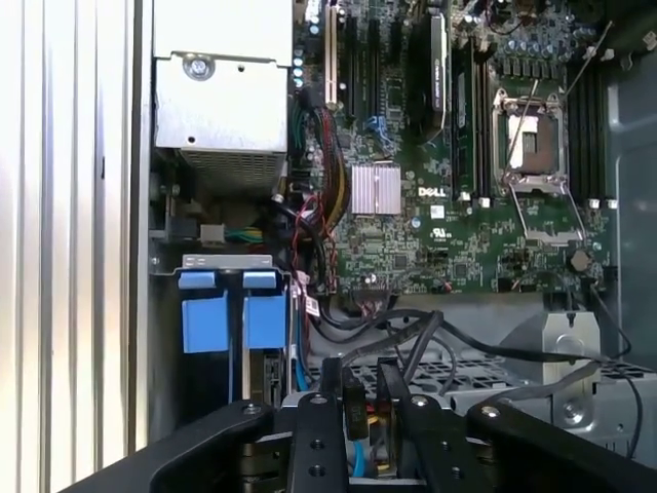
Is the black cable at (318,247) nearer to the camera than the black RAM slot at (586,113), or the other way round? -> the black cable
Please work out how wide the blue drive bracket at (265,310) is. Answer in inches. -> 0.8 inches
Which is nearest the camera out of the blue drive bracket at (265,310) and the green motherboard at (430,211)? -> the blue drive bracket
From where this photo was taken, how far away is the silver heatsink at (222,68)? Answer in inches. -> 7.7 inches
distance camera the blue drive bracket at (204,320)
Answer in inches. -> 7.8 inches
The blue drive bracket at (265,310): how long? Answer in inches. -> 1.5 inches
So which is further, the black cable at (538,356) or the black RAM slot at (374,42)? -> the black RAM slot
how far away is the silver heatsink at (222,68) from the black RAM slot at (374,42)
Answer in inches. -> 8.4 inches
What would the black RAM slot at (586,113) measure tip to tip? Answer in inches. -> 5.1 inches
